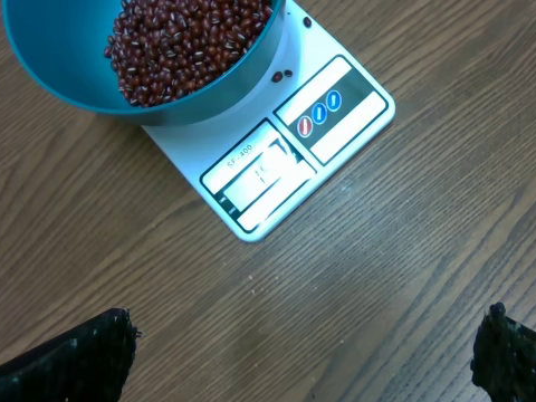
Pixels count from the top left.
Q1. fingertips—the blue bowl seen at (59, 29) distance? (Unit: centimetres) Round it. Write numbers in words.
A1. Twenty-six centimetres.

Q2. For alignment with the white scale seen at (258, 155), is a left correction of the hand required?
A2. Yes.

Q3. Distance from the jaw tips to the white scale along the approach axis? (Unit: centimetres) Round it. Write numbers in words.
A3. Eighteen centimetres.

